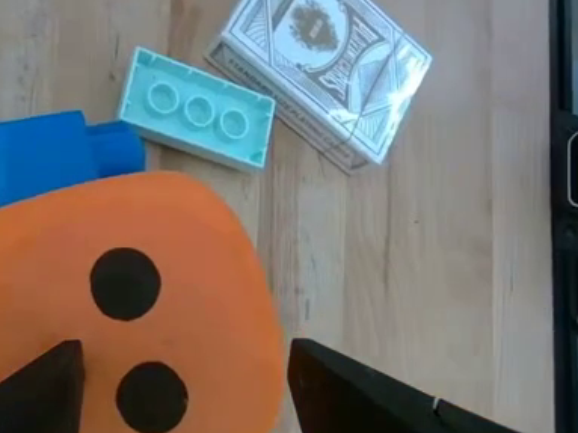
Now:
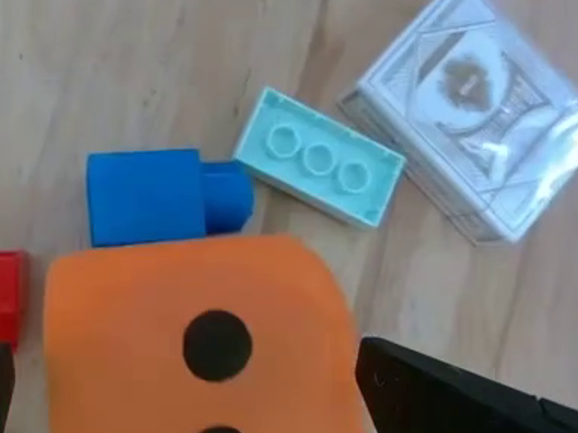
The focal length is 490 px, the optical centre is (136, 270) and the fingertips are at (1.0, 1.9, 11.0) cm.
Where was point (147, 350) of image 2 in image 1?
[55, 300]
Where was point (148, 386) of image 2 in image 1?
[64, 336]
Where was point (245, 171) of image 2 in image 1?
[132, 130]
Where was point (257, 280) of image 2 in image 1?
[158, 209]
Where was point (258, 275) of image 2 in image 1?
[159, 203]
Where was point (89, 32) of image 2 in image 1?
out of view
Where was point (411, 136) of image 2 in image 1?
[276, 79]
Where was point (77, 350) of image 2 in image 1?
out of view
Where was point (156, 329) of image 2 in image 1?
[61, 278]
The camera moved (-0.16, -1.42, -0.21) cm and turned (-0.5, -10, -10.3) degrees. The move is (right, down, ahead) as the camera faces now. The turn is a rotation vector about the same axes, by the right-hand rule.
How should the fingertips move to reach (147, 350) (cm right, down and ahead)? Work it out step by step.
In image 1: (55, 300)
Lens distortion: small
With the camera's turn undone = (55, 300) rotated by (0.5, 10, 10.3) degrees = (137, 288)
Parallax in y = 288 - 350 = -62 px
Pixels from centre = 288 - 270 = 18 px
Depth = (focal length × move down - pixels from centre × move ahead) / parallax = (490 × (-1.42) - 18 × (-0.21)) / (-62) = (-695.8 - (-3.78)) / (-62) = -692.02 / (-62) = 11.2 cm
Right of the camera = (x - centre x) × depth / focal length = (147 - 136) × 11.2 / 490 = 0.3 cm
Down from the camera = (y - centre y) × depth / focal length = (350 - 270) × 11.2 / 490 = 1.8 cm
Offset = (right, down, depth) - fingertips = (0.3, 1.8, 11.2) - (1.0, 1.9, 11.0) = (-0.7, -0.1, 0.2) cm
Between the fingers? yes
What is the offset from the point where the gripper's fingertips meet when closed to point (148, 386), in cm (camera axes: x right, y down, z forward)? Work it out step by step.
In image 1: (64, 336)
Lens distortion: small
With the camera's turn undone = (64, 336) rotated by (0.5, 10, 10.3) degrees = (140, 325)
Parallax in y = 325 - 386 = -61 px
Pixels from centre = 325 - 270 = 55 px
Depth = (focal length × move down - pixels from centre × move ahead) / parallax = (490 × (-1.42) - 55 × (-0.21)) / (-61) = (-695.8 - (-11.55)) / (-61) = -684.25 / (-61) = 11.2 cm
Right of the camera = (x - centre x) × depth / focal length = (148 - 136) × 11.2 / 490 = 0.3 cm
Down from the camera = (y - centre y) × depth / focal length = (386 - 270) × 11.2 / 490 = 2.7 cm
Offset = (right, down, depth) - fingertips = (0.3, 2.7, 11.2) - (1.0, 1.9, 11.0) = (-0.7, 0.8, 0.2) cm
Between the fingers? yes
